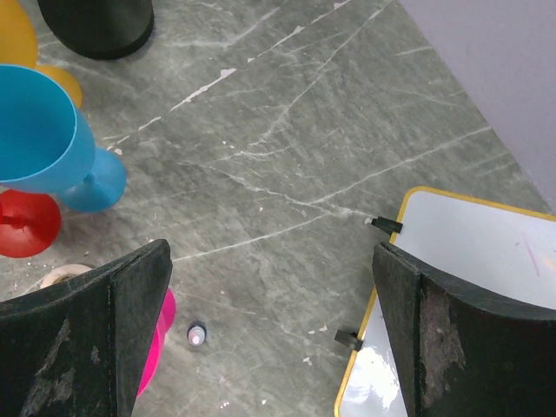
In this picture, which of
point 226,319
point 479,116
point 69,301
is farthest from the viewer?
point 479,116

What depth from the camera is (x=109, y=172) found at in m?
0.382

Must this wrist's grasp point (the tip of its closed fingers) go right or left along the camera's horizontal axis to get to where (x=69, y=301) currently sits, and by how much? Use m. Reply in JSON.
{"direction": "left", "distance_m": 0.046}

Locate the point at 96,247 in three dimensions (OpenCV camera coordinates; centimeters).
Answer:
(-20.6, 4.5, 37.3)

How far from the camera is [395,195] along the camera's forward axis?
460 mm

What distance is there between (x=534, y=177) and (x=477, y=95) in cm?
15.1

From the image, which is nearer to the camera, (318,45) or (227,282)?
(227,282)

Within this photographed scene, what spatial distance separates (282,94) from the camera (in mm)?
444

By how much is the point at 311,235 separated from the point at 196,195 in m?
0.148

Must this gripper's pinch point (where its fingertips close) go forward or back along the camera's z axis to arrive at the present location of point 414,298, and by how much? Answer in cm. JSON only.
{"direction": "back", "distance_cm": 4.5}

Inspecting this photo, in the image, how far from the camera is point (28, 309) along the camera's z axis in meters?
0.069

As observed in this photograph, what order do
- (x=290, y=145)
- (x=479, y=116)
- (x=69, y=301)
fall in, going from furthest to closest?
(x=479, y=116) → (x=290, y=145) → (x=69, y=301)

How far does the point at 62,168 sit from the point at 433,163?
439mm

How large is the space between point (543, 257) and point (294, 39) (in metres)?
0.397

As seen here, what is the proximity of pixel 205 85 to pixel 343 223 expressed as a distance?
24.5cm

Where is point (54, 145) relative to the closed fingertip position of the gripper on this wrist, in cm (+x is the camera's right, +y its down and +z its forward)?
(-20.4, -7.1, 15.5)

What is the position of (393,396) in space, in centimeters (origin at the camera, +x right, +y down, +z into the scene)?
(11.9, 20.7, 36.8)

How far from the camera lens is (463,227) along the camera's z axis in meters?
0.397

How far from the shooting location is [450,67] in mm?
505

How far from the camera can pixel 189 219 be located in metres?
0.399

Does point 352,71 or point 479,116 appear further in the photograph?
point 479,116

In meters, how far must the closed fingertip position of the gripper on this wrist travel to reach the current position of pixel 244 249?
0.264

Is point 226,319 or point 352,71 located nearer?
point 226,319

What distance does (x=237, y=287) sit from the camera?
0.400 metres

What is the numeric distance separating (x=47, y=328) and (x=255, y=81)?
414 mm

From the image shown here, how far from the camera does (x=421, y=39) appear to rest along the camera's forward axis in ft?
1.651

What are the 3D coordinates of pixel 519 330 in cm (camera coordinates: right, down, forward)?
(4.2, 2.2, 6.0)
